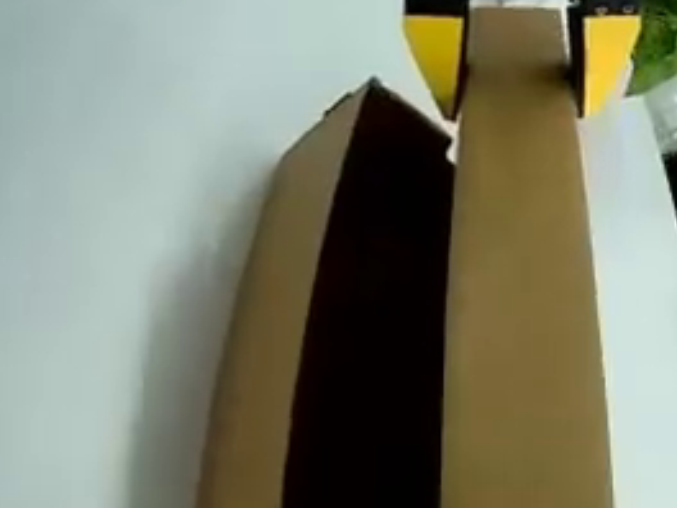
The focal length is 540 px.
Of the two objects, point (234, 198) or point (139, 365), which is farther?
point (234, 198)

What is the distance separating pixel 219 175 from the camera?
0.310 meters

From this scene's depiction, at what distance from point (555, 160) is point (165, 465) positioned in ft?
0.682

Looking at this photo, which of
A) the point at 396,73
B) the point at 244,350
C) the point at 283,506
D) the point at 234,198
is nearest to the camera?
the point at 283,506

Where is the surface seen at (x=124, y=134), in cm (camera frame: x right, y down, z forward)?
(-12.1, -6.7, 27.9)

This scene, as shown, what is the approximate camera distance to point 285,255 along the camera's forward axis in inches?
9.53

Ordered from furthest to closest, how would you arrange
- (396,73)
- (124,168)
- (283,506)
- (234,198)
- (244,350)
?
1. (396,73)
2. (234,198)
3. (124,168)
4. (244,350)
5. (283,506)

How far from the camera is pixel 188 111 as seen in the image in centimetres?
31.1

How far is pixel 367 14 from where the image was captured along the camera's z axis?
0.466 m

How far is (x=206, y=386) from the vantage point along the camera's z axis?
10.22 inches

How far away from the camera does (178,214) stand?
285 mm

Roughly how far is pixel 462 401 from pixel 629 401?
535mm

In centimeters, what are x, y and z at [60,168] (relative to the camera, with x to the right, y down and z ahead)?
(-14.5, -4.8, 25.0)

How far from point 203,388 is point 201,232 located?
0.083 m

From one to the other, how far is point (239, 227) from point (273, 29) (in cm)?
16.6

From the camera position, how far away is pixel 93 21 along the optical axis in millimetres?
286

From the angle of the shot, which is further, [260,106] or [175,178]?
[260,106]

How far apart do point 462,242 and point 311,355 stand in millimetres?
72

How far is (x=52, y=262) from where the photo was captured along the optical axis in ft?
0.764

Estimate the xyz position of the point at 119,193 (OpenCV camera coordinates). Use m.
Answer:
(-0.116, -0.034, 0.267)

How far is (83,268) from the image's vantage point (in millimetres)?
242

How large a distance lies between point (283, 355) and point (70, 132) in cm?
17.3

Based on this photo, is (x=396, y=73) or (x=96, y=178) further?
(x=396, y=73)
